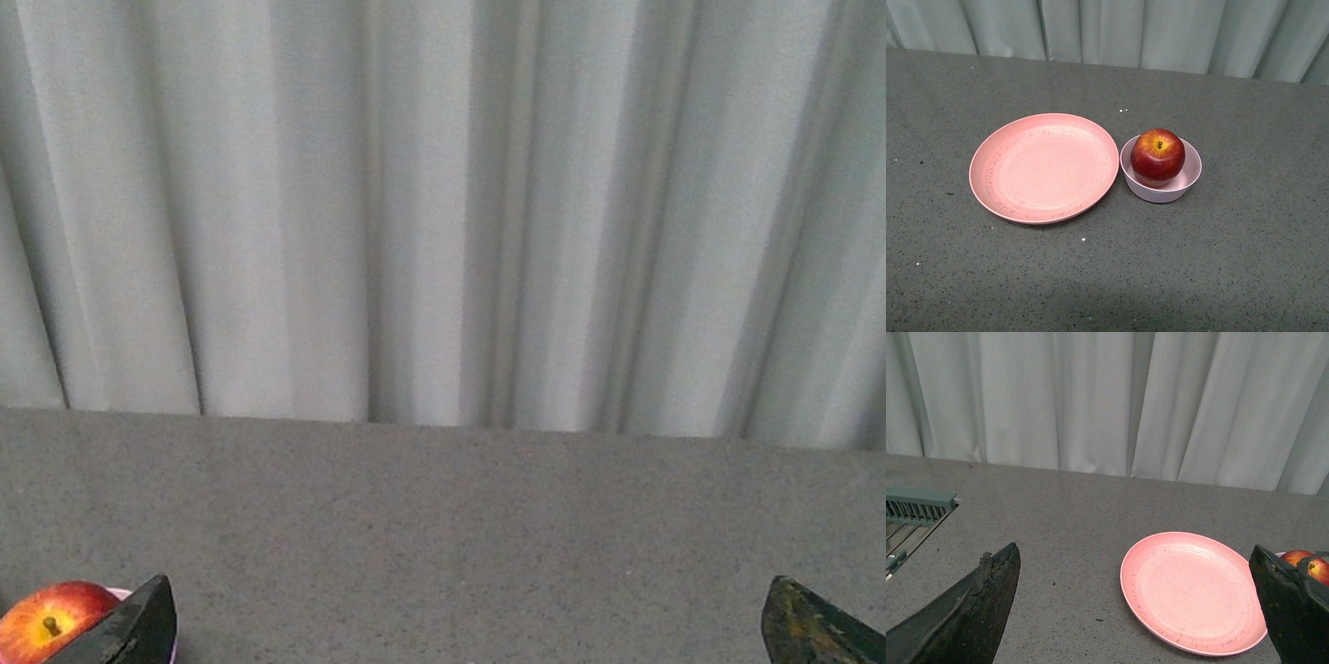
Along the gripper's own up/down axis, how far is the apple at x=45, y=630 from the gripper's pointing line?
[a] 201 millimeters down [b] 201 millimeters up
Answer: a
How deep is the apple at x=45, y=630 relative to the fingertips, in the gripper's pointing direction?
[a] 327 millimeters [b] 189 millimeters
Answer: b
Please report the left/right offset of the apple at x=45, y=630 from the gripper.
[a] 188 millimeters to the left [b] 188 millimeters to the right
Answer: a
